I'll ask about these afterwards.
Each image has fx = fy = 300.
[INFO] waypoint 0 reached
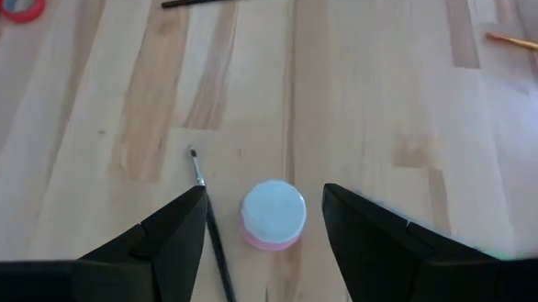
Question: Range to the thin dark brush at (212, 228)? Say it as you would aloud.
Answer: Two hundred twenty millimetres.

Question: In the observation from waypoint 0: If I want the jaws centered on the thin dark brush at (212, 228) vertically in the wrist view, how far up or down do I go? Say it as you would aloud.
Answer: Seventy-six millimetres down.

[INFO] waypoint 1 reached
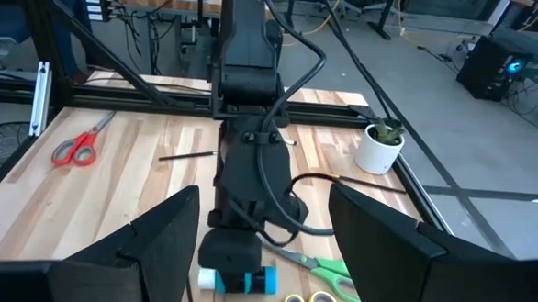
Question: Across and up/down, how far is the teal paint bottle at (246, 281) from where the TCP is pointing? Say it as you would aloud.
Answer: Seven millimetres left; two hundred twenty-five millimetres down.

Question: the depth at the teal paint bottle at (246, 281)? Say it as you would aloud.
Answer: Three hundred sixty-nine millimetres.

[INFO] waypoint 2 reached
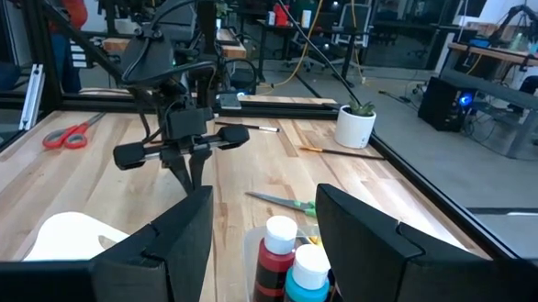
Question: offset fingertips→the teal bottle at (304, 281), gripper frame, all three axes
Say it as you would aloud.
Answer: Thirty-six millimetres right; one hundred nineteen millimetres down; eighty-three millimetres forward.

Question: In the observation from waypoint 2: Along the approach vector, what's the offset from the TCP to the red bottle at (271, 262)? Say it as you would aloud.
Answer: One hundred six millimetres.

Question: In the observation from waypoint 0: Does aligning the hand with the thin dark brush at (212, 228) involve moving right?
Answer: No.

